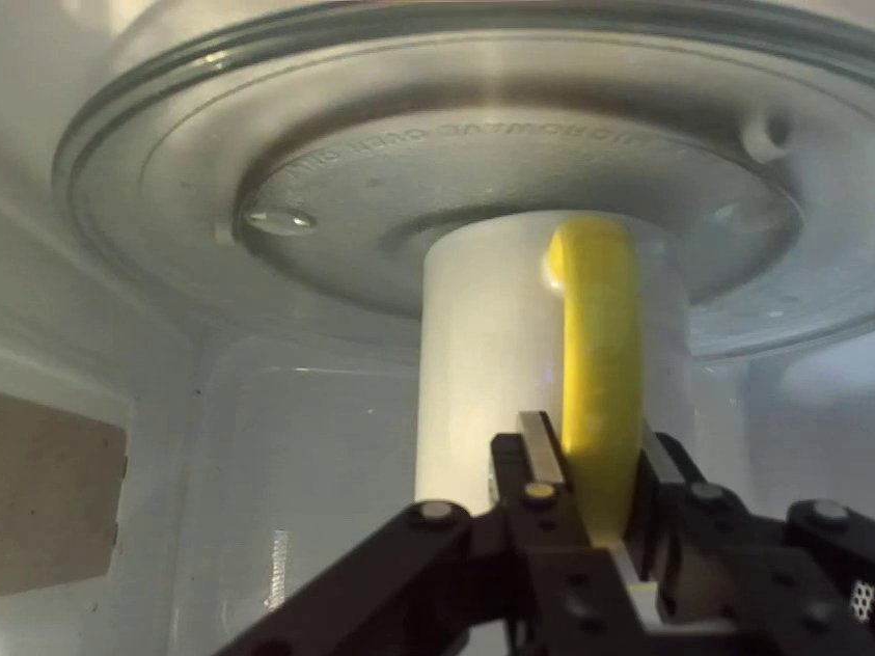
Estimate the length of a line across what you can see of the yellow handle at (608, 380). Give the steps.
True size: about 1.6 cm
Edge pixels: (563, 384), (642, 378)
Size in the image = sqrt((642 - 563)^2 + (384 - 378)^2) = 79 px
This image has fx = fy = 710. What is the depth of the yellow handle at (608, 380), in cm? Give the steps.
Distance = focal length * true size / size in the image = 710 * 1.6 / 79 = 14.4 cm
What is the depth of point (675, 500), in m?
0.13
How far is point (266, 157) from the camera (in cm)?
17.9
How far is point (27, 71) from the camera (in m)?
0.15
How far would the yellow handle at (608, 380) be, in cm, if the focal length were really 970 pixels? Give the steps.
Distance = focal length * true size / size in the image = 970 * 1.6 / 79 = 19.6 cm
